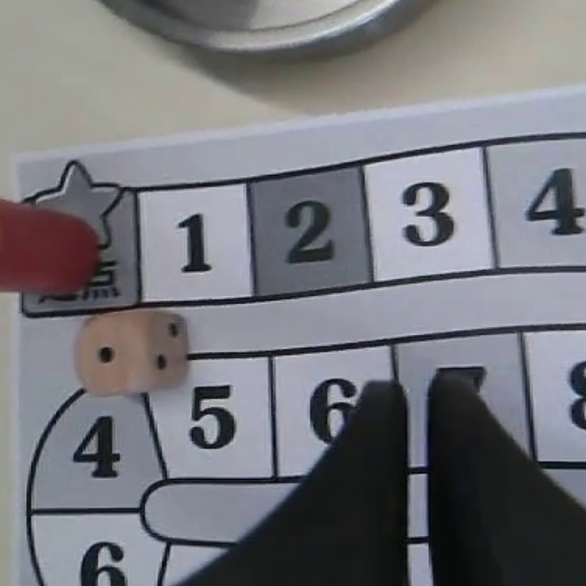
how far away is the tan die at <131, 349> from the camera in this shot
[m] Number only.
0.265
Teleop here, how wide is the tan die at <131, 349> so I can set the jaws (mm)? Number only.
38
